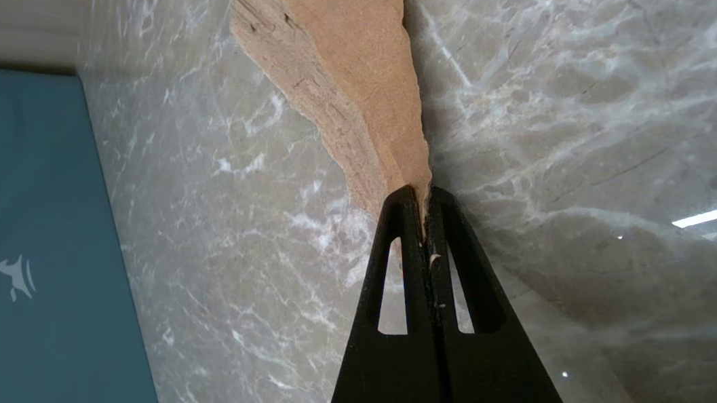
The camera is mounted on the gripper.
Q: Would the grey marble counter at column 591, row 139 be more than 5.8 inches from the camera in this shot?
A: nope
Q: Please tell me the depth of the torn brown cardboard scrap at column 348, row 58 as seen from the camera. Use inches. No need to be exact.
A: approx. 5 inches
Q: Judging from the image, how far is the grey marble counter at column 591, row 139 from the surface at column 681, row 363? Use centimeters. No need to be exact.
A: approx. 5 centimeters
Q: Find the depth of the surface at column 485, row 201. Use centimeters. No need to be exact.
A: approx. 12 centimeters
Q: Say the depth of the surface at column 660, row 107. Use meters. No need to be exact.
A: approx. 0.09 meters
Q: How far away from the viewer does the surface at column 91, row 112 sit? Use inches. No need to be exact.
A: approx. 22 inches
